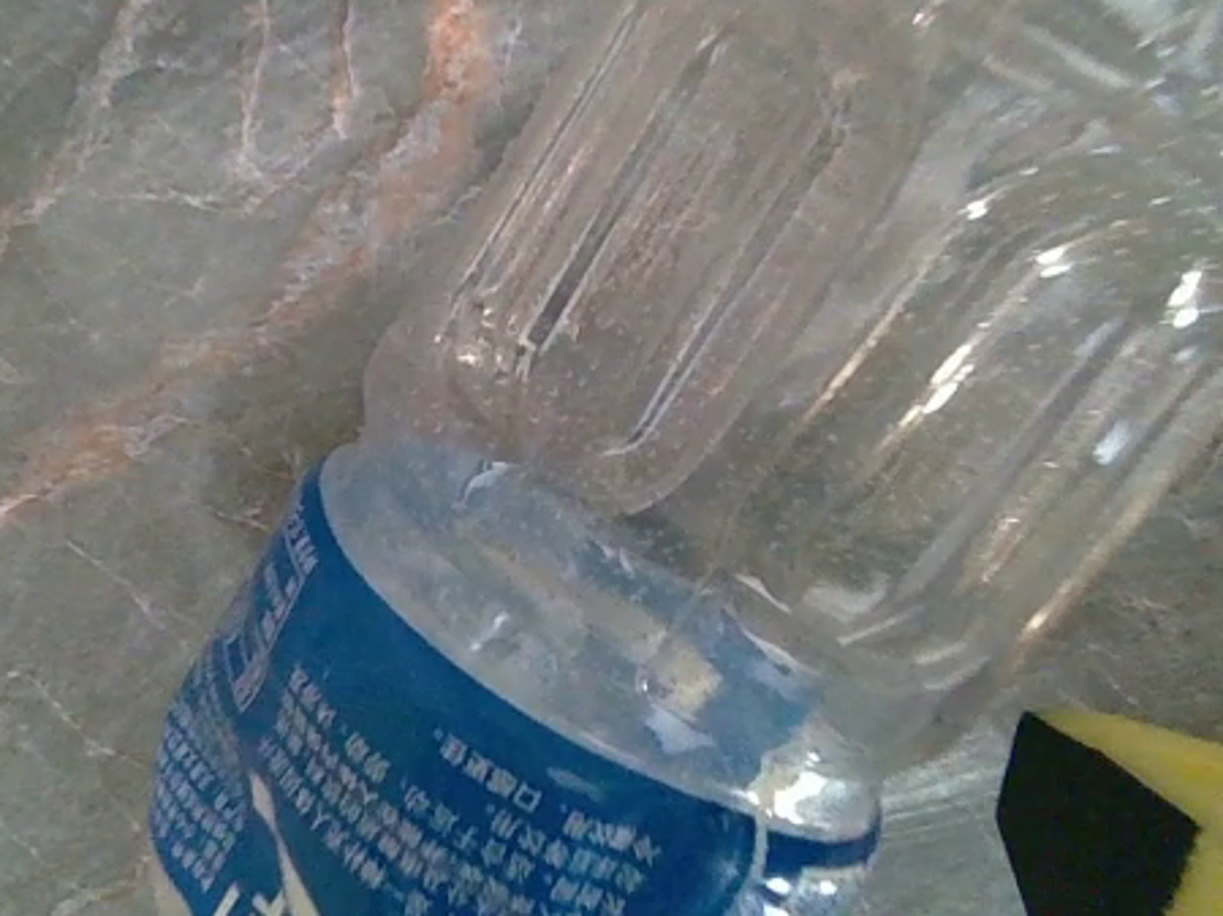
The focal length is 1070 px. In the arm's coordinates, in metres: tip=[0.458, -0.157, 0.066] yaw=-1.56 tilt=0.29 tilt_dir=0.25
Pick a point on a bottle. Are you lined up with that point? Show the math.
Bottle: pixel (917, 216)
Spot straight below the gripper: (473, 765)
Offset right in the picture ≈ 0.050 m
Offset up in the picture ≈ 0.045 m
Picture right, in the arm's axes = (cos(yaw), sin(yaw)) = (cos(-1.56), sin(-1.56)) = (0.011, -1.000)
Picture up, in the arm's axes = (-sin(yaw), cos(yaw)) = (1.000, 0.011)
Move = offset right × picture right + offset up × picture up = 0.050 × (0.011, -1.000) + 0.045 × (1.000, 0.011) = (0.046, -0.050) m
New position = tip + move = (0.458, -0.157) + (0.046, -0.050) = (0.504, -0.207) m
Length of the move = √(0.046² + (-0.050)²) = 0.068 m
Lined up (within 0.02 m)? 0.068 ≥ 0.02, so no
